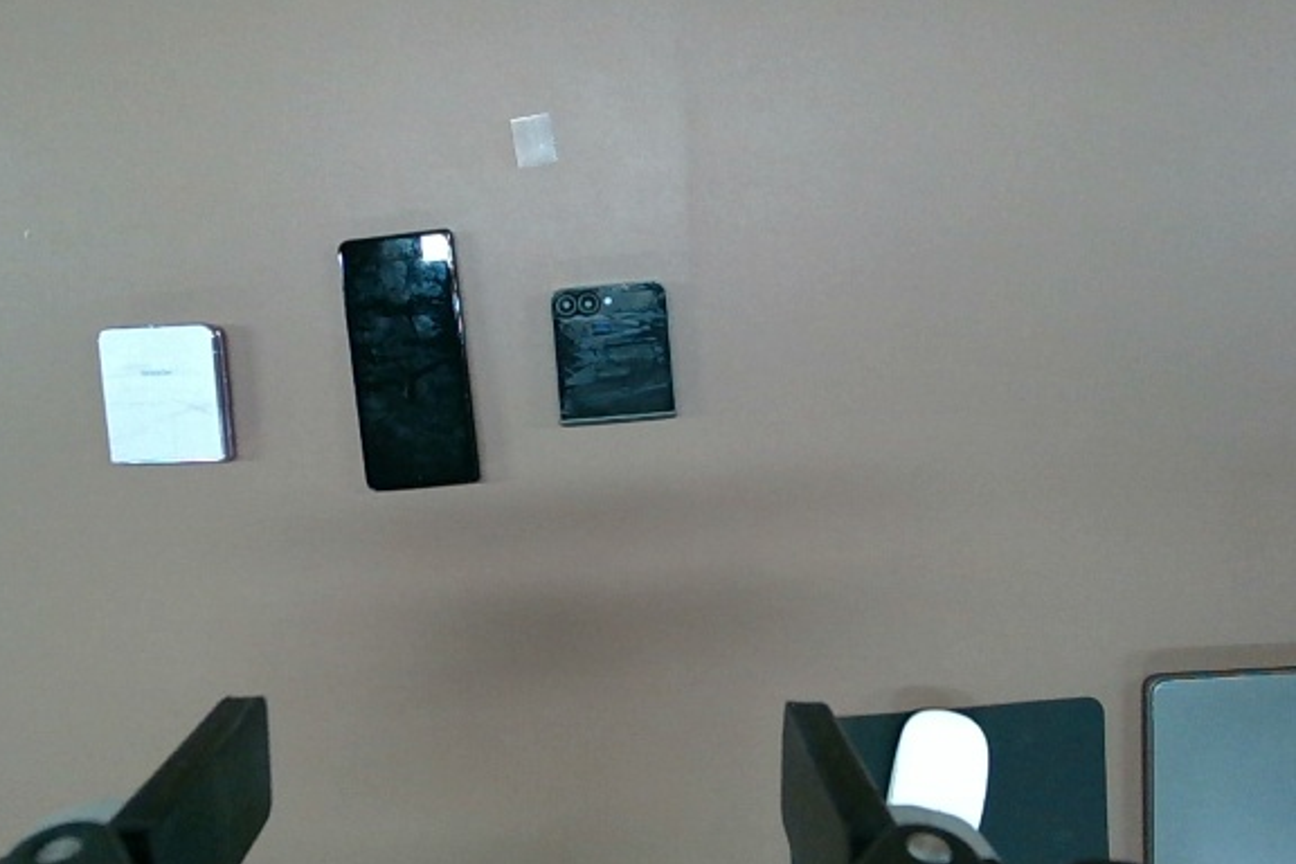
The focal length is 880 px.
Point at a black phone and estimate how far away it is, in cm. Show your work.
Pixel: (399, 280)
Edges: (394, 234), (425, 486)
Span in the image = sqrt((425 - 394)^2 + (486 - 234)^2) = 254 px
True span ≈ 15.6 cm
Depth = focal length * true span / span in the image = 880 * 15.6 / 254 = 54.0 cm
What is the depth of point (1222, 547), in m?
0.542
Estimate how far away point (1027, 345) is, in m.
0.531
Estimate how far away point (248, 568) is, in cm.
56.0
